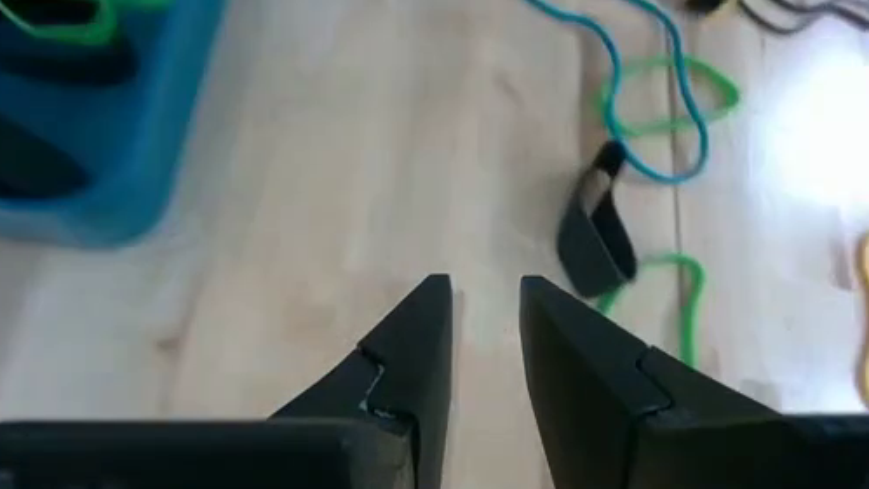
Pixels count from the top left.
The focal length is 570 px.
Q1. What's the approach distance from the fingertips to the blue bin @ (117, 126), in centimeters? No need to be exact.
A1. 9 cm

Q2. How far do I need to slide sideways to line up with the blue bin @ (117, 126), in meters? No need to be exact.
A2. left: 0.12 m

